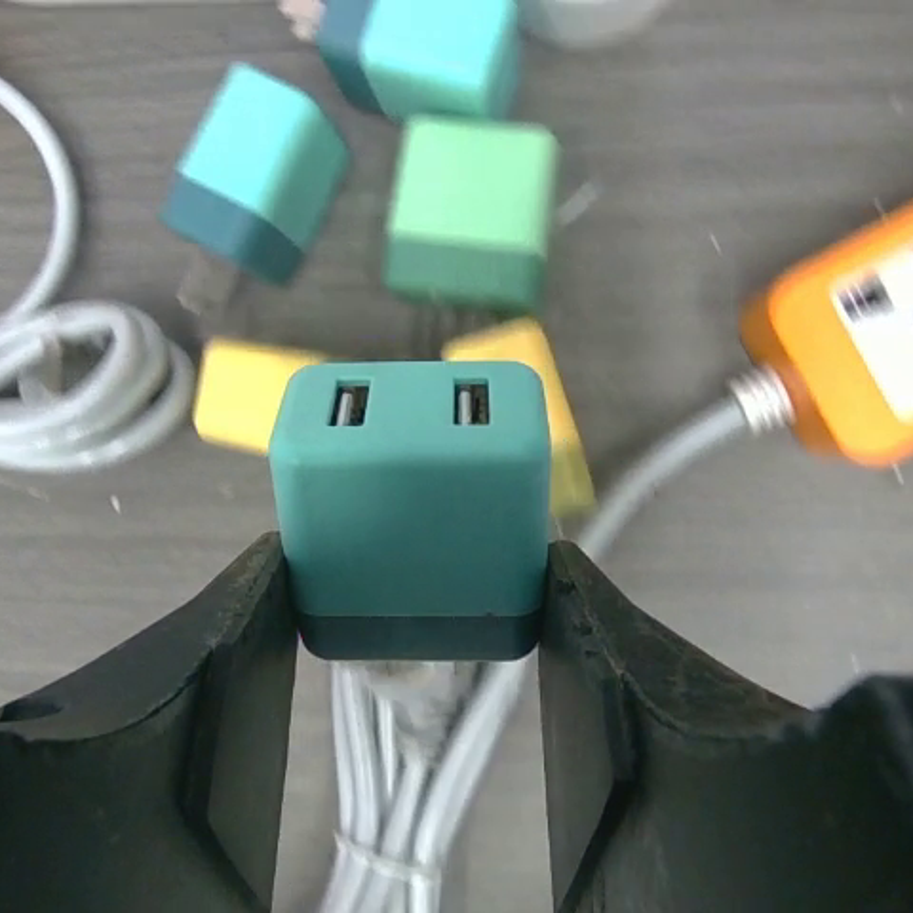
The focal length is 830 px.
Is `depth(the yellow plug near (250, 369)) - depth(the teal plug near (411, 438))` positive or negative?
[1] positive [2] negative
1

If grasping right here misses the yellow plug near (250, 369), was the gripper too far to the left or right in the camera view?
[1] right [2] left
1

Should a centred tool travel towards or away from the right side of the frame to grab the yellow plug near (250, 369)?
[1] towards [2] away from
2

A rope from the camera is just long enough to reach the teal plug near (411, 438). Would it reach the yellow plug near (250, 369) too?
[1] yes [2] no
2

